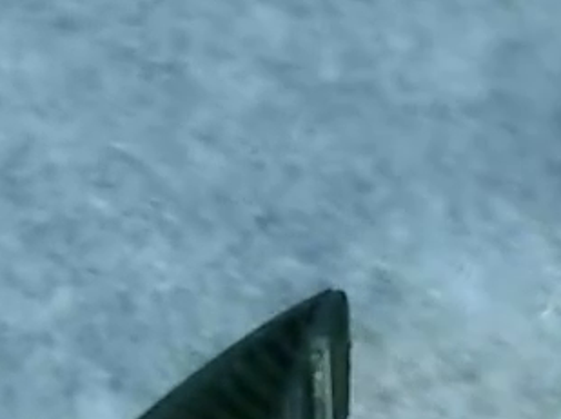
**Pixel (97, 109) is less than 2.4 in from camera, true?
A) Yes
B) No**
B)

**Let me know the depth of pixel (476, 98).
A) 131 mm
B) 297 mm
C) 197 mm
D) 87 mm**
A)

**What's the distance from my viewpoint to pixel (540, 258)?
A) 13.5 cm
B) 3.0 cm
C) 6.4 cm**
A)

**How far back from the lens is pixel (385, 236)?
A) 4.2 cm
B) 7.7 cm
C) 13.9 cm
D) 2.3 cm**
C)

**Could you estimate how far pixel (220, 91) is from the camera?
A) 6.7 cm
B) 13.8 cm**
B)

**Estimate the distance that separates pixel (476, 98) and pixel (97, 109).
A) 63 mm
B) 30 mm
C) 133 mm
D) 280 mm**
A)

